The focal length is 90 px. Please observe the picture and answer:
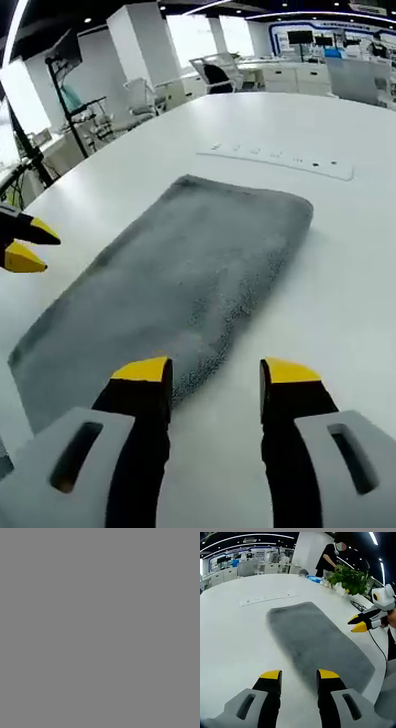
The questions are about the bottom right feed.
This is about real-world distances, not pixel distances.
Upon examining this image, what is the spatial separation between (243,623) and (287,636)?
0.499ft

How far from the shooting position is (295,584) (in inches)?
22.93

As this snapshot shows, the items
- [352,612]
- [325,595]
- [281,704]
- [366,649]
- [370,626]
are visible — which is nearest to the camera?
[281,704]

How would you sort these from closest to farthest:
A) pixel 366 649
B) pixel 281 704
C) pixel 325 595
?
pixel 281 704
pixel 366 649
pixel 325 595

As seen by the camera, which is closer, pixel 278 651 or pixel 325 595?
pixel 278 651

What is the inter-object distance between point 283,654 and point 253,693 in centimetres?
14.4

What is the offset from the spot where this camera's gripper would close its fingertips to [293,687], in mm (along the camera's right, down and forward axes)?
(-18, 61, 23)

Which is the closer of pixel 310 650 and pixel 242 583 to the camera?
pixel 310 650

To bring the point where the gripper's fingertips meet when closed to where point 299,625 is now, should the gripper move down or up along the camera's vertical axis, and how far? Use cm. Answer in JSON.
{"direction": "up", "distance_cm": 6.9}

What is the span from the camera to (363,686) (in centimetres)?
15.1

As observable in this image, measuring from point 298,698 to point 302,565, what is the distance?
3.400m

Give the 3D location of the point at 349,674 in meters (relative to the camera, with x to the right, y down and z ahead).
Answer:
(0.130, 0.114, 0.173)

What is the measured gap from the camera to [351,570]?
1.561 ft

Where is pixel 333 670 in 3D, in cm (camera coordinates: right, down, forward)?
(8.4, 9.7, 17.9)

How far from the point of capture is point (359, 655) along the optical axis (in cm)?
22.5

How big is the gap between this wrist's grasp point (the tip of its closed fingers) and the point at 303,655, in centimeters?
7.9

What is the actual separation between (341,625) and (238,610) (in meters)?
0.414

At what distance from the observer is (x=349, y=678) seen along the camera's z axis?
165 mm

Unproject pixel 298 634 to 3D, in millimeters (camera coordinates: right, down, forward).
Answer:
(2, 13, 245)

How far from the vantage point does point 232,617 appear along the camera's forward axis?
24.0 centimetres

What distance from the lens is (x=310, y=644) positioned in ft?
0.749

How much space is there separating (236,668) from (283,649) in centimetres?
12.7

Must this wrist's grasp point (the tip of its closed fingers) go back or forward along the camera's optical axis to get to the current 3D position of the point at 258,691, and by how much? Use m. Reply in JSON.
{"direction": "back", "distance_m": 0.066}

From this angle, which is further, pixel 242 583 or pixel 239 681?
pixel 242 583

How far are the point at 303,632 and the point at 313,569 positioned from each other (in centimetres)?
309.8

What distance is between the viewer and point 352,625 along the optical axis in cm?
35.3

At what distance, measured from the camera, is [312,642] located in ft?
0.768
